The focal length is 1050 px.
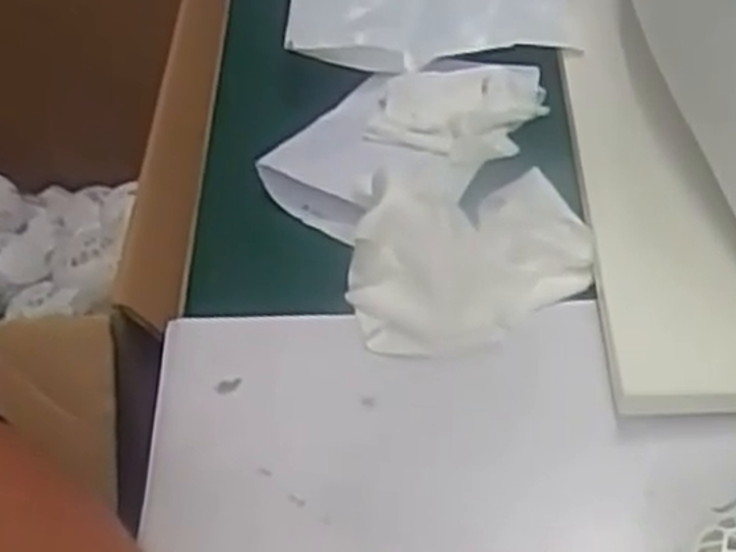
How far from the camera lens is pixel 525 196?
57.0 cm

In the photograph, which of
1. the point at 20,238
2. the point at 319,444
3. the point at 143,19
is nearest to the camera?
the point at 319,444

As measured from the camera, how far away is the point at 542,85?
2.063 feet

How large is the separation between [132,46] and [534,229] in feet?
1.257

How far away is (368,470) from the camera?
491mm

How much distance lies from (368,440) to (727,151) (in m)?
0.214

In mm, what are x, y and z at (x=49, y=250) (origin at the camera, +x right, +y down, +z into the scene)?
(-251, -21, 879)

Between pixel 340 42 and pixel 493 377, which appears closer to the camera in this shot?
pixel 493 377

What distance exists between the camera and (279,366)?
1.735ft

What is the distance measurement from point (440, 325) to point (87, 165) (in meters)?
0.399

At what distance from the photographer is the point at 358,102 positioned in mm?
641

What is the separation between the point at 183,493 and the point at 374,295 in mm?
135

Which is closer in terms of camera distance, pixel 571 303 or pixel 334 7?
pixel 571 303

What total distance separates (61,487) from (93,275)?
410 mm

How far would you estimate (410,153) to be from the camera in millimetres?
600

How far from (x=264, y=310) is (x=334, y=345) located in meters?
0.044

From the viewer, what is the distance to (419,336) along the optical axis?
21.05 inches

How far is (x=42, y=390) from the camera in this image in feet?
1.769

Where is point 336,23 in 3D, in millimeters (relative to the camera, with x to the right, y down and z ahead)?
(-19, -159, 668)

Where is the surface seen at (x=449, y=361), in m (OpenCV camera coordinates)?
(0.041, 0.043, 0.527)

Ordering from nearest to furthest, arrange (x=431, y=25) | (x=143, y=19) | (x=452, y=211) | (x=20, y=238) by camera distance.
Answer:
(x=452, y=211)
(x=431, y=25)
(x=143, y=19)
(x=20, y=238)

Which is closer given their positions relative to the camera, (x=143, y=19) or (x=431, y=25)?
(x=431, y=25)

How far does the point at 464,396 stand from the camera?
0.513 metres
